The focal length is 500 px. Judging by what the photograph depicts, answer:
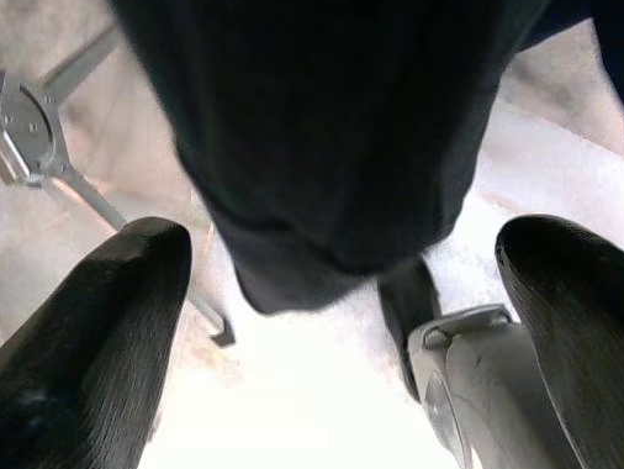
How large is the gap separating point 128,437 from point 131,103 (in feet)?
2.149

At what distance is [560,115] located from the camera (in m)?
0.596

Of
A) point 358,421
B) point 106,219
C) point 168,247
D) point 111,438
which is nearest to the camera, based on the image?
point 111,438

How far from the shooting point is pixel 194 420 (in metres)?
0.657

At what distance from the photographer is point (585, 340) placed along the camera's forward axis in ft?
0.240

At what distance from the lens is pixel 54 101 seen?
38.0 cm

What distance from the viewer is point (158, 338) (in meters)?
0.082

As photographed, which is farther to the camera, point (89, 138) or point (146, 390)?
point (89, 138)

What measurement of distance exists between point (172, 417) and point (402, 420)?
29.5cm

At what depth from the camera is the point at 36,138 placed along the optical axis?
0.342 m

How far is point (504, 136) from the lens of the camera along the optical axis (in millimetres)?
603

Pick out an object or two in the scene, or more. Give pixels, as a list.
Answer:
- dark cloth (339, 74)

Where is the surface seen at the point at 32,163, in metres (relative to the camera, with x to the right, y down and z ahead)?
(-0.189, -0.048, 0.337)

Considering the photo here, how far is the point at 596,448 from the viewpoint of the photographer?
73 mm

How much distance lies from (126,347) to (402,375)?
0.599 metres

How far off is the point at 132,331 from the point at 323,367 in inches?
23.26

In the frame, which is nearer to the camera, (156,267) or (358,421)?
(156,267)

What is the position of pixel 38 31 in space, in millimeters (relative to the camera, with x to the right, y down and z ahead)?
(-372, -277, 669)
